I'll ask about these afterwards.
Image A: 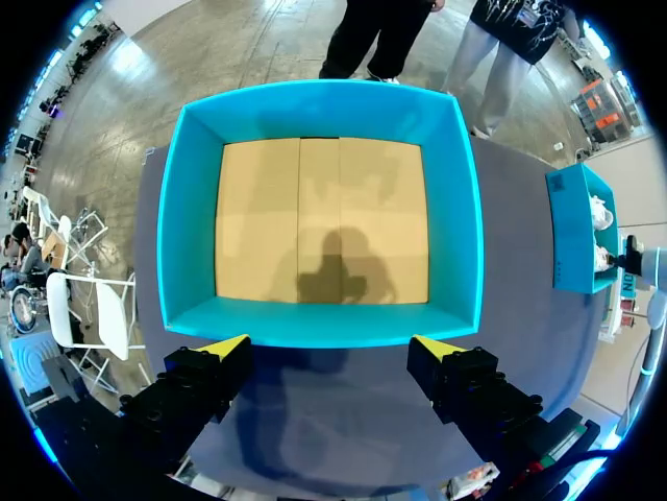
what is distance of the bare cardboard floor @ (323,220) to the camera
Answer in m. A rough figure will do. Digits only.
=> 0.34
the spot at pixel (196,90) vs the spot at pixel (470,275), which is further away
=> spot at pixel (196,90)
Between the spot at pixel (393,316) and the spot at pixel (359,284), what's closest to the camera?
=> spot at pixel (393,316)
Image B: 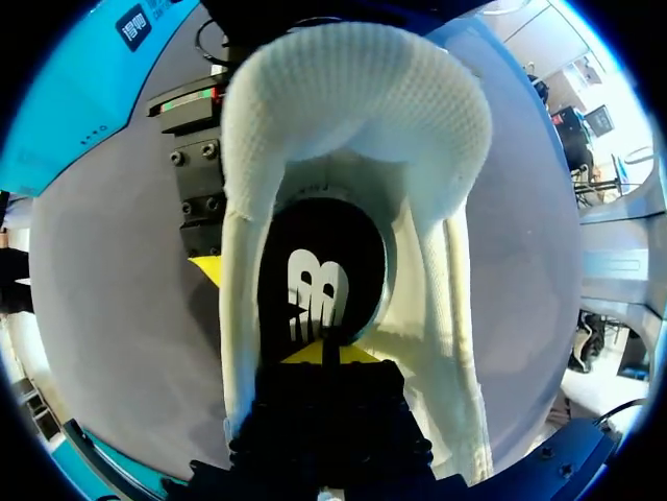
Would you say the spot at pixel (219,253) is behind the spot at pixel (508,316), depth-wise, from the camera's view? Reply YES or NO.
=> NO.
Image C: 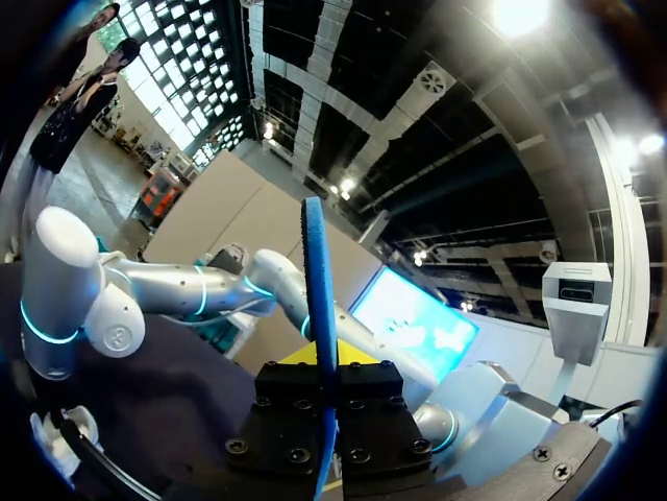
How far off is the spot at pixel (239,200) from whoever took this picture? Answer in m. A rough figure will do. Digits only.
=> 2.23
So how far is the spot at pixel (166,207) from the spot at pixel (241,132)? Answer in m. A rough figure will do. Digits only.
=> 5.42
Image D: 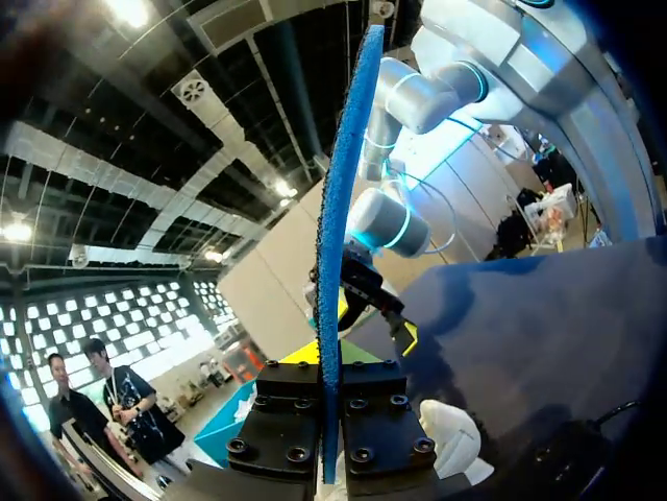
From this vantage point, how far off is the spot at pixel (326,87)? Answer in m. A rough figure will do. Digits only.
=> 4.48
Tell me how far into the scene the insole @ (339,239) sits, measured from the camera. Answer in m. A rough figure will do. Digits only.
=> 0.07
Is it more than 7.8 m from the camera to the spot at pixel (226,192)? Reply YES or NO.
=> NO.
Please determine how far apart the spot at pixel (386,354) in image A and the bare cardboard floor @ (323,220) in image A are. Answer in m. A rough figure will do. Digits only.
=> 0.25
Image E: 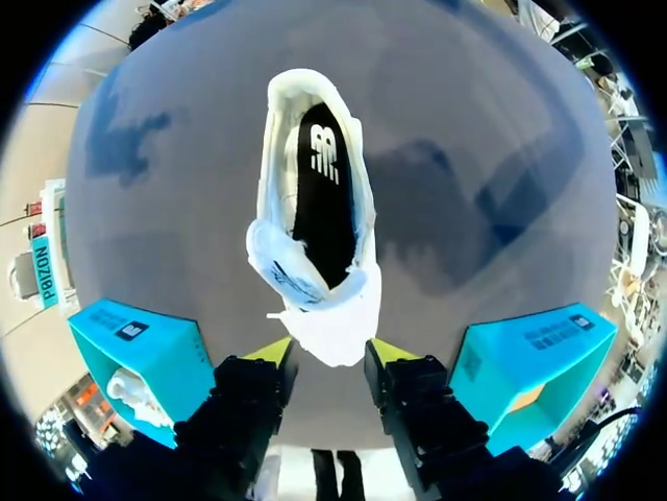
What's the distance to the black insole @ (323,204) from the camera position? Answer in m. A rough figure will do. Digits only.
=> 0.20
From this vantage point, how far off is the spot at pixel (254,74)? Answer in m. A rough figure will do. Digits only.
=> 0.21
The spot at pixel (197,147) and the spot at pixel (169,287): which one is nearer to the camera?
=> spot at pixel (197,147)
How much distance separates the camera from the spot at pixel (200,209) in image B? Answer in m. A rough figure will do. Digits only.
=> 0.07
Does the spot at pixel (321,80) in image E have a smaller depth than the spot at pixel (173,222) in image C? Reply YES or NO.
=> YES.
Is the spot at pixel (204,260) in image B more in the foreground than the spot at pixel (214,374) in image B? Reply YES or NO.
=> YES.
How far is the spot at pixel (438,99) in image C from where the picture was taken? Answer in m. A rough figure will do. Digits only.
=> 3.07
